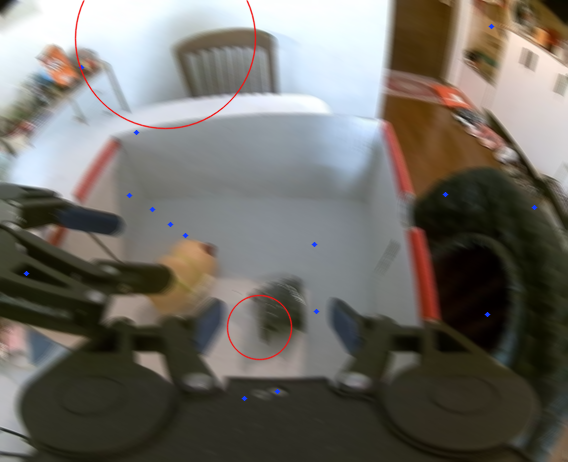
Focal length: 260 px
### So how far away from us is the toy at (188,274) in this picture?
~19.9 cm.

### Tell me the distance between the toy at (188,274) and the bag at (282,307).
~7.8 cm.

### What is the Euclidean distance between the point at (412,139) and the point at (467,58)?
~126.7 cm.

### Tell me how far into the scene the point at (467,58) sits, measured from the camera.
~140.3 cm.

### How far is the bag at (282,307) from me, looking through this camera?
~19.6 cm.

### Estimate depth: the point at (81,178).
~36.2 cm.

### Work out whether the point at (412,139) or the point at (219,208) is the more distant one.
The point at (412,139).

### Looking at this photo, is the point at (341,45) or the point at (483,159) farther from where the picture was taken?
The point at (483,159).

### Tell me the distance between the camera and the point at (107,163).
~21.2 cm.

